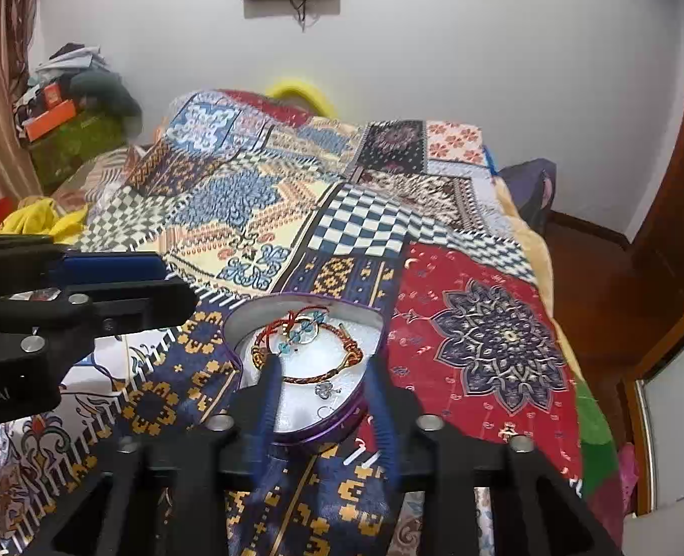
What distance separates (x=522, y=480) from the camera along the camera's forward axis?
0.051m

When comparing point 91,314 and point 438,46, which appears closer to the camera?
point 91,314

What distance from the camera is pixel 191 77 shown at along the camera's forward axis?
114.2cm

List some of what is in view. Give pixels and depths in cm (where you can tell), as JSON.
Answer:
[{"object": "patchwork-quilted bed", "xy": [480, 327], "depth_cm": 20.7}, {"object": "braided red-and-brown cord bracelet", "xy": [324, 376]}]

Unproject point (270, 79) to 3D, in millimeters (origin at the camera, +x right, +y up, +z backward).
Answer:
(-303, 892, -1157)

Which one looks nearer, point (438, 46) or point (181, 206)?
point (181, 206)

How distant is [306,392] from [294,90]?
1354 millimetres

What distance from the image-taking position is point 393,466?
2.56 inches

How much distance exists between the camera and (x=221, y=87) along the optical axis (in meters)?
1.185

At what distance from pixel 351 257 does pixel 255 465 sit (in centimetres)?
21.6

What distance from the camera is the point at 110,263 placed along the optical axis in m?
0.109

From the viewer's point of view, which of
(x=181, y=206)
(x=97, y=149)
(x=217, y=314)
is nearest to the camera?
(x=217, y=314)

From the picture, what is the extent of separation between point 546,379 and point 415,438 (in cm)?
16.9

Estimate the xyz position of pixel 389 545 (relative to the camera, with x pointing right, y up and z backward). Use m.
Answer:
(0.025, -0.125, -0.105)

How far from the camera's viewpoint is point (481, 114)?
44.78 inches

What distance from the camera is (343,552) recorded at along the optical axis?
0.341 feet

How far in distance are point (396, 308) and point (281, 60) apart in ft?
4.360

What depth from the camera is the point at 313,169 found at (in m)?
0.495
